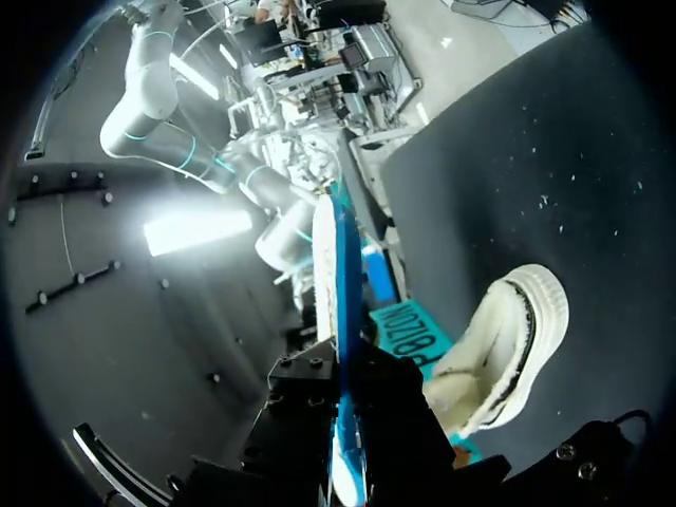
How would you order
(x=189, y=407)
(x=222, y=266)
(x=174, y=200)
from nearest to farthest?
(x=189, y=407), (x=174, y=200), (x=222, y=266)

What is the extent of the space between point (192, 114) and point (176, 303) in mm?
3090

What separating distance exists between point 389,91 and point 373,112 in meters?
1.05

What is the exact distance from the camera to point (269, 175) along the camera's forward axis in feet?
1.56

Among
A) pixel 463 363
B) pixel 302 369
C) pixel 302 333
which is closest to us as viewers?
pixel 302 369

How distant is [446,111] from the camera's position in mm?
191

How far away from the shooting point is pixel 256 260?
4242mm

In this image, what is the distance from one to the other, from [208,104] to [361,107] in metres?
3.10

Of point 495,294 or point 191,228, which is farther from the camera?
point 191,228

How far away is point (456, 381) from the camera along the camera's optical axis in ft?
0.67

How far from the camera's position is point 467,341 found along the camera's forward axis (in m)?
0.18

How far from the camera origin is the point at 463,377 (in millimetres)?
206

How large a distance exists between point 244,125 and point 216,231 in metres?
2.74

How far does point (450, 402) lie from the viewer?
0.652 ft

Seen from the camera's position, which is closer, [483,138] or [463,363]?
[483,138]

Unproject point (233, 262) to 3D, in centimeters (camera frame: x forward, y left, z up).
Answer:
(350.2, 189.1, -4.9)

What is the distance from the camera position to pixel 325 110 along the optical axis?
3133 millimetres

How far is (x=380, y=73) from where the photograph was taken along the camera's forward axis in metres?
1.49

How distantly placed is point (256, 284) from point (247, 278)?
0.885 feet

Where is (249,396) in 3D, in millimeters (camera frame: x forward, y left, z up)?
(2842, 1507, -2183)

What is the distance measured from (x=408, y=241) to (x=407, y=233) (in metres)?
0.02

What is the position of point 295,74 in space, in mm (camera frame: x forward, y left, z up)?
(1460, 443, 1666)

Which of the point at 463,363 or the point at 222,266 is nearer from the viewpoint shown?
the point at 463,363
